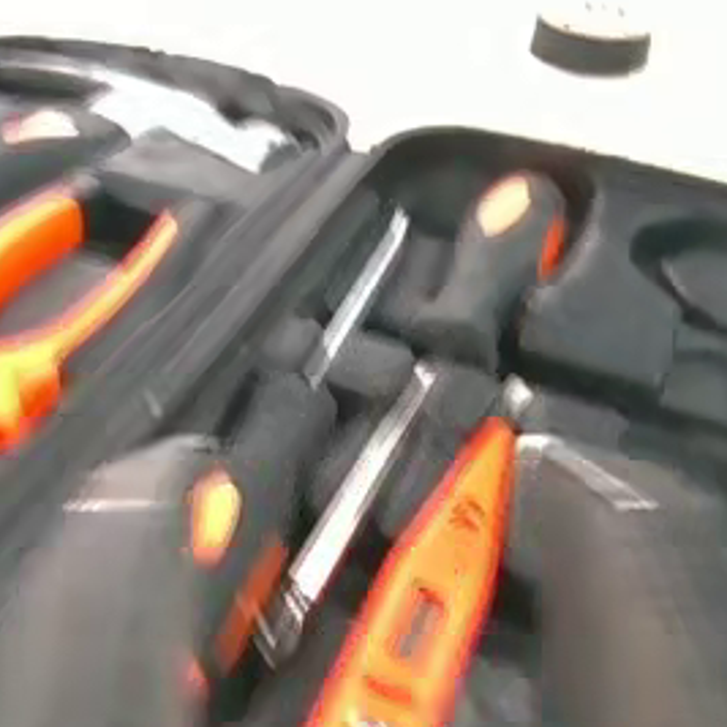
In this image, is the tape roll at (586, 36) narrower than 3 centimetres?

no

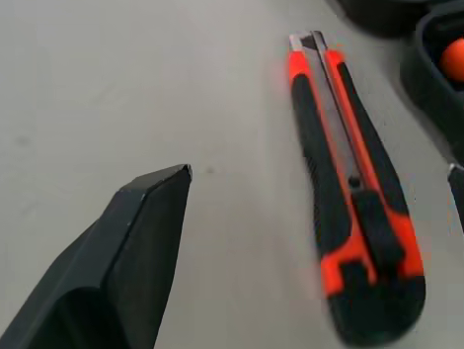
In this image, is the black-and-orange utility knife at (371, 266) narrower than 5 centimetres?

yes

